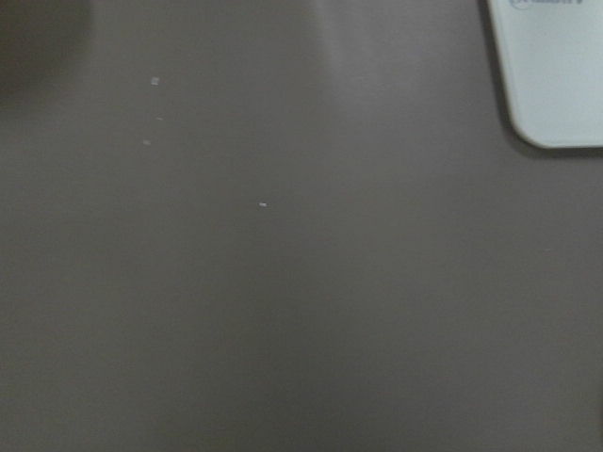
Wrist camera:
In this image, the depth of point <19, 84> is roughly three hundred seventy-three millimetres.
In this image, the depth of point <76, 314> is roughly three hundred forty-four millimetres.
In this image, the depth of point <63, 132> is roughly three hundred seventy millimetres.
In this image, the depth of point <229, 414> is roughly three hundred forty-four millimetres.
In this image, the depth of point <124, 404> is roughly three hundred thirty-six millimetres.
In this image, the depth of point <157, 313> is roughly three hundred fifty-two millimetres.
